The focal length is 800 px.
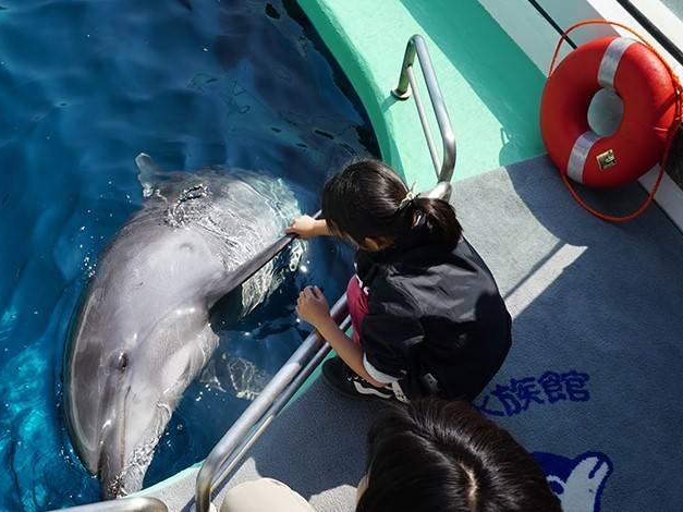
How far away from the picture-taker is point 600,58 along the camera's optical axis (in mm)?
4632

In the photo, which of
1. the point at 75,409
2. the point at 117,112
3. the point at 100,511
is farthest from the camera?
the point at 117,112

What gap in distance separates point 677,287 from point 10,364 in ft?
12.3

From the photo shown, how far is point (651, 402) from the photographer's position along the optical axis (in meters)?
3.86

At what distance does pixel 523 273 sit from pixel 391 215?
1.68 m

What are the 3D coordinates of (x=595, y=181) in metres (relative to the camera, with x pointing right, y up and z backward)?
(1.51, 0.44, -4.79)

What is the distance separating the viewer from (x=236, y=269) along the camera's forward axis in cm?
459

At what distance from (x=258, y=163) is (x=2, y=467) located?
263 cm

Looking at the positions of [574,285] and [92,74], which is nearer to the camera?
[574,285]

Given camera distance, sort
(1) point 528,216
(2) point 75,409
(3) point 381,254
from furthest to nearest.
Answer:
(1) point 528,216, (2) point 75,409, (3) point 381,254

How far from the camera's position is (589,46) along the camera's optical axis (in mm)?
4729

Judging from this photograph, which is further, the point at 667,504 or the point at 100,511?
the point at 667,504

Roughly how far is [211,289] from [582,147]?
91.8 inches

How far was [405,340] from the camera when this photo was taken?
9.77 ft

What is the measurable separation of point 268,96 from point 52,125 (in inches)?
63.4

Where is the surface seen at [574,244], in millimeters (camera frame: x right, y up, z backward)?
(1337, 66, -4608)

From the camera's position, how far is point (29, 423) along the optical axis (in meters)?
4.27

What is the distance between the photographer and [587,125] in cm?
491

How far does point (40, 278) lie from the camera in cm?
492

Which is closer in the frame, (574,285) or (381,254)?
(381,254)

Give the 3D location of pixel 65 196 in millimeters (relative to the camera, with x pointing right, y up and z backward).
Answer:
(-1843, 397, -5376)

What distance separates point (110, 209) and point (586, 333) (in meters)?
3.11

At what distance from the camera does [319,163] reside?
5789mm
